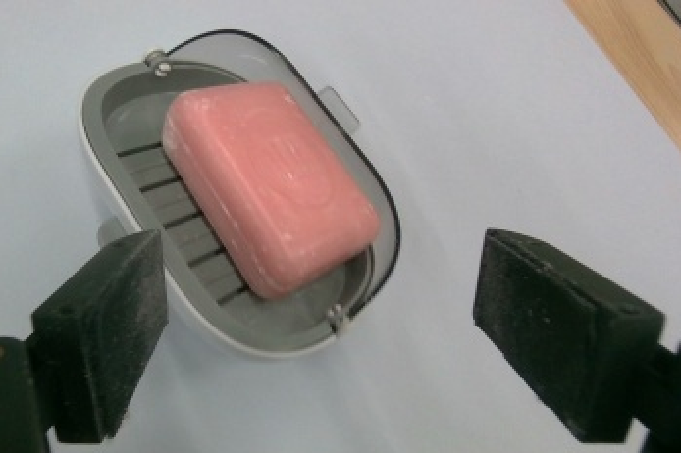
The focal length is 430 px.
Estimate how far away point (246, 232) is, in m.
0.141
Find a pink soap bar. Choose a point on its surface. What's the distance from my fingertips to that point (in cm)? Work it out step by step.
Where the fingertips would meet: pixel (321, 259), depth: about 11.2 cm
Pink soap bar: pixel (283, 202), depth: about 14.2 cm
Forward = object depth - fingertip depth = 14.2 - 11.2 = 3.0 cm
Right of the fingertips: about -1.0 cm
Down from the fingertips: about -1.7 cm
Total distance = sqrt(forward^2 + right^2 + down^2) = sqrt(3.0^2 + (-1.0)^2 + (-1.7)^2) = 3.6 cm
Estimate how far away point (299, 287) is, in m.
0.146
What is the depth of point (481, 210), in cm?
20.9
